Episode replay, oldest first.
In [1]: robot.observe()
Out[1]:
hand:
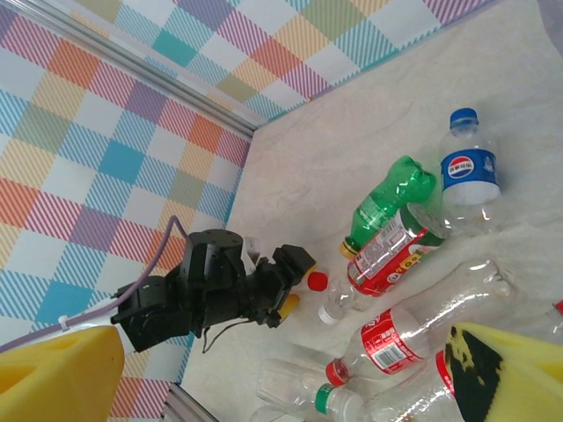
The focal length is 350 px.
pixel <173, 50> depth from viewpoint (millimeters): 808
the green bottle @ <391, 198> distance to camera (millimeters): 442
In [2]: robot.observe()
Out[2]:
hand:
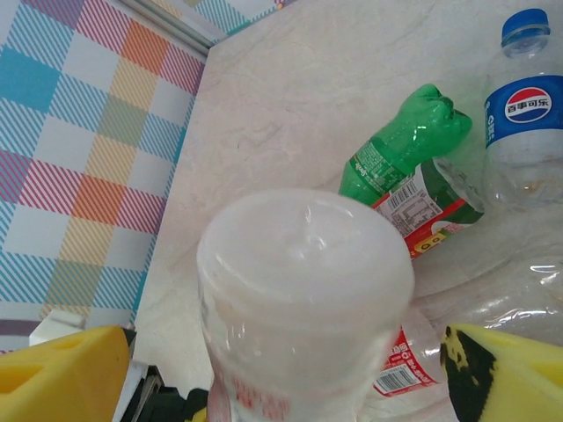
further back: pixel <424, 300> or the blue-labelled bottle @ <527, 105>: pixel <424, 300>
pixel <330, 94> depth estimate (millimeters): 467
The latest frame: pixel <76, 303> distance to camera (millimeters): 691
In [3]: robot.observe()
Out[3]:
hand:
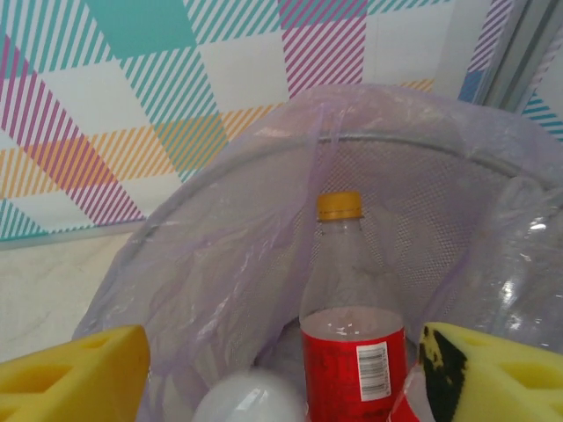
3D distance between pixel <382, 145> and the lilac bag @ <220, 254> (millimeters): 117
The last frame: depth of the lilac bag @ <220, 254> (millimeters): 182
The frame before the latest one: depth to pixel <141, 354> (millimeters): 663
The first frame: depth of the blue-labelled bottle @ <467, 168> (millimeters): 369
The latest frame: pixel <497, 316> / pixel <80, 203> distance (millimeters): 555
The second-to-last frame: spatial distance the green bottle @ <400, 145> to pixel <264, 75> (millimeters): 365
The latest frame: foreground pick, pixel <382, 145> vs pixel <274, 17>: pixel <382, 145>
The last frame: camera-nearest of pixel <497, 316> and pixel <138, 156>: pixel <497, 316>
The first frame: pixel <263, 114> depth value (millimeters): 974
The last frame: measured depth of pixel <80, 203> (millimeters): 536
